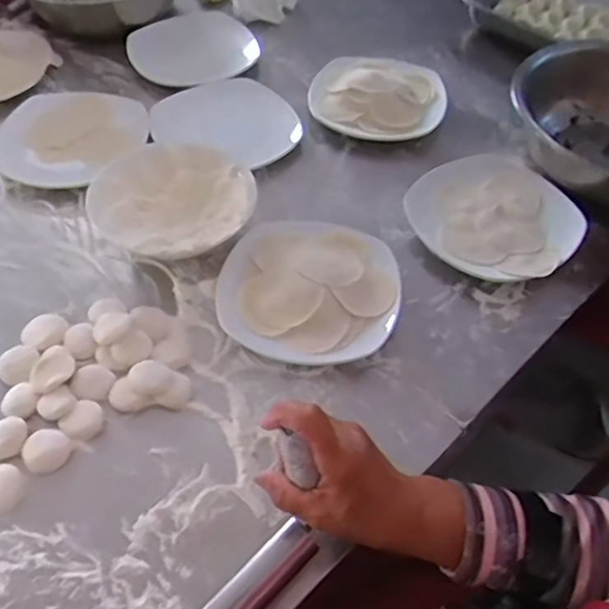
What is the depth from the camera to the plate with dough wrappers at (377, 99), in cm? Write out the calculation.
Edges: (307, 95), (447, 102)
True size across the line of sight ≈ 19.6 cm
Size in the image = √((447 − 307)² + (102 − 95)²) = 140 px
Focal length ≈ 590 px
Distance = focal length × true size / size in the image = 590 × 19.6 / 140 = 82.6 cm
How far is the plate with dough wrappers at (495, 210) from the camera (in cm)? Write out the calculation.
Edges: (406, 217), (586, 218)
True size across the line of sight ≈ 20.9 cm
Size in the image = √((586 − 406)² + (218 − 217)²) = 180 px
Distance = focal length × true size / size in the image = 590 × 20.9 / 180 = 68.5 cm
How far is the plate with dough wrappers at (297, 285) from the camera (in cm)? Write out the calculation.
Edges: (215, 293), (401, 293)
True size across the line of sight ≈ 19.2 cm
Size in the image = 401 − 215 = 186 px
Distance = focal length × true size / size in the image = 590 × 19.2 / 186 = 60.9 cm
